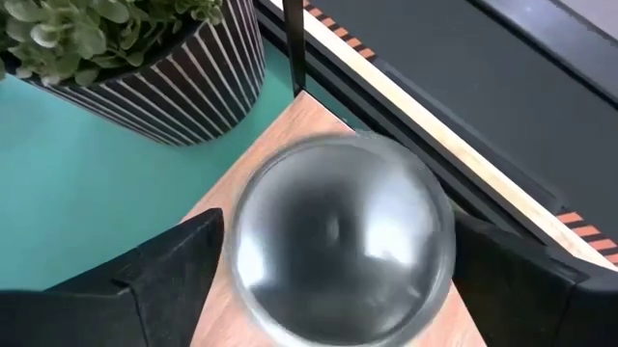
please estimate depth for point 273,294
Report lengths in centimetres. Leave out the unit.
8.1
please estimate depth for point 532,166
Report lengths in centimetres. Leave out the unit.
22.5
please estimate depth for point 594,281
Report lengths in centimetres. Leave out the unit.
6.0
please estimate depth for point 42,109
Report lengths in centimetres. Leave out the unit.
24.8
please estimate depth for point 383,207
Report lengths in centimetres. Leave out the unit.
8.3
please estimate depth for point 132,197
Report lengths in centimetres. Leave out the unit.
23.7
